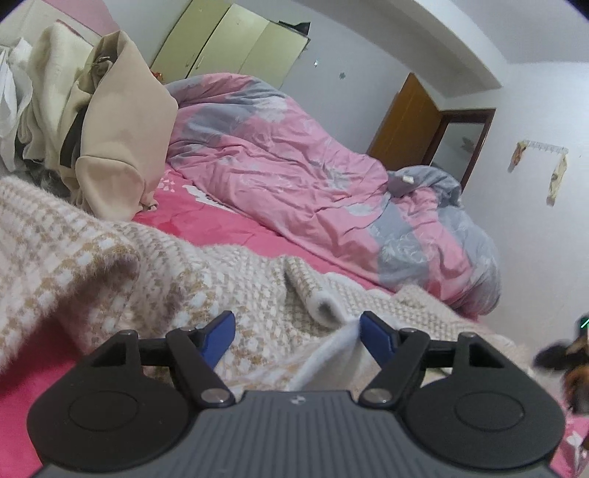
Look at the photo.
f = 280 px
Would you say the brown door at (405, 121) lies more than 400 centimeters from where the camera is?
no
Would you say the beige-and-white houndstooth knit garment at (110, 279) lies more than 21 centimeters from where the camera is?
no
Would you say the pink bed sheet at (225, 228) lies more than 20 centimeters from where the camera is?
yes
Would you say pixel (316, 190) lies more than 49 centimeters from where the camera is?
yes
Would you say pixel (441, 214) lies more than 38 centimeters from where the camera is?
yes
